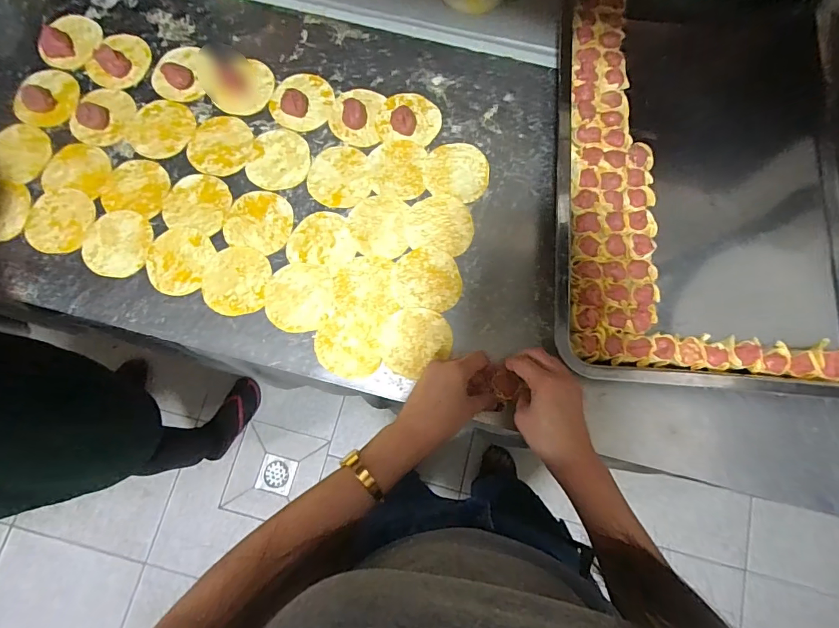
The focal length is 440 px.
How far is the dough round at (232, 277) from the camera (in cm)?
52.6
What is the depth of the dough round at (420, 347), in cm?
50.9
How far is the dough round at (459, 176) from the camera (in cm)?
56.7
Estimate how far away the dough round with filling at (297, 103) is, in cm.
57.6
